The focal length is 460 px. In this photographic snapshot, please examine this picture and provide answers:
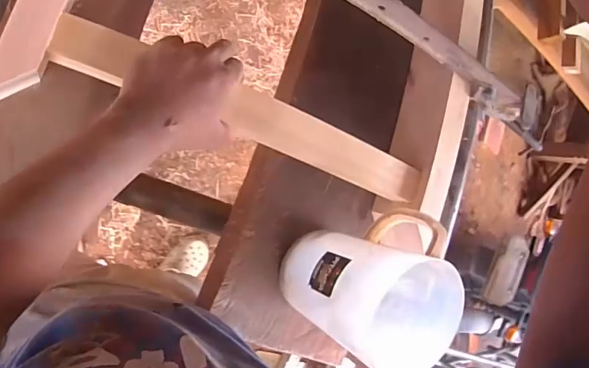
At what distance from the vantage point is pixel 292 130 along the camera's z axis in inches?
19.68

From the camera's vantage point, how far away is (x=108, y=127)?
0.35 m

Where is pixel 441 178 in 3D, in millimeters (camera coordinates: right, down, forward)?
(198, -6, 589)

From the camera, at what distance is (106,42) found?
0.39m

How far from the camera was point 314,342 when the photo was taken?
629mm

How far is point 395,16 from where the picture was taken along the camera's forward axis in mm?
513

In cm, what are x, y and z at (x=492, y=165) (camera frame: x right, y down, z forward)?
(98.5, -8.2, 210.1)

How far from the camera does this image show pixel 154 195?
1.821 ft

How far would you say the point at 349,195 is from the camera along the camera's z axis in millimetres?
640

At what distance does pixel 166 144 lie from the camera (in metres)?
0.40

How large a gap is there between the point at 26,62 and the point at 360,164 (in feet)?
1.24

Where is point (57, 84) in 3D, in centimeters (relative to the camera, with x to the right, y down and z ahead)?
(-24.8, -10.8, 43.3)

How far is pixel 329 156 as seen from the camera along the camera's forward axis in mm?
520
